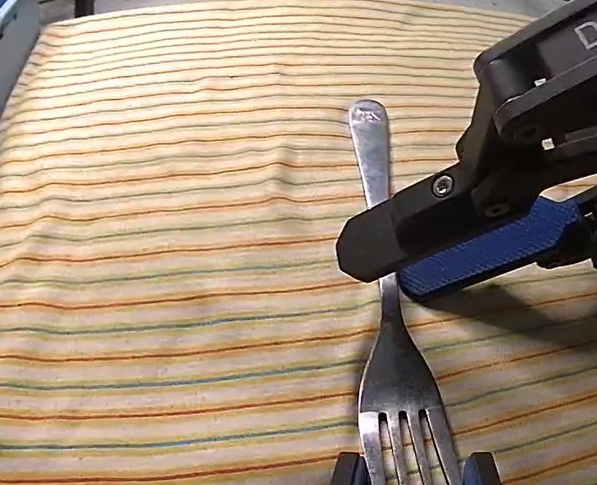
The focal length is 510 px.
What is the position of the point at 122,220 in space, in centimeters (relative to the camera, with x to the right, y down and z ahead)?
(-6.3, -1.0, 17.3)

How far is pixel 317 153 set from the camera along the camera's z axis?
19.7cm

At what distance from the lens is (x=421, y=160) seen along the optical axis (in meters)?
0.20

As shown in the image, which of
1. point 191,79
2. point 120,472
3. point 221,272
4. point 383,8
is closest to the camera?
point 120,472

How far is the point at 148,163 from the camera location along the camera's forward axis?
7.56 inches

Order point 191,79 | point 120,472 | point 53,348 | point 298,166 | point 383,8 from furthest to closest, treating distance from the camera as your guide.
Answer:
point 383,8, point 191,79, point 298,166, point 53,348, point 120,472

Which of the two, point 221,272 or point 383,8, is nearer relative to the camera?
point 221,272

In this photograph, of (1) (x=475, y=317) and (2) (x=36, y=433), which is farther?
(1) (x=475, y=317)

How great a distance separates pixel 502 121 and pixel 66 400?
0.424 ft

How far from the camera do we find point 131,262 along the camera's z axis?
161 mm

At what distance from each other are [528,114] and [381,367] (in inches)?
3.30

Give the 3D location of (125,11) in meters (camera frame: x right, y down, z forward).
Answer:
(-0.110, -0.140, 0.270)

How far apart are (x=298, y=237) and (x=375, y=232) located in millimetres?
41

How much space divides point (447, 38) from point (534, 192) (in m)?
0.20

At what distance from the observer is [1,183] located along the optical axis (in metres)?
0.19

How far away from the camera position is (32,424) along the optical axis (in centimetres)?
12.2

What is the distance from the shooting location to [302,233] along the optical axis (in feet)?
0.56

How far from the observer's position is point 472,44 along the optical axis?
0.26 meters

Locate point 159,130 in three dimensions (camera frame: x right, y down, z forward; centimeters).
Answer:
(-5.9, -4.8, 20.5)

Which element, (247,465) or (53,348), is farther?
(53,348)

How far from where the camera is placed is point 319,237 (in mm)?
170

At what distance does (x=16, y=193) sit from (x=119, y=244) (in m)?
0.06

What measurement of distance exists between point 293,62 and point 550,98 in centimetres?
18.2
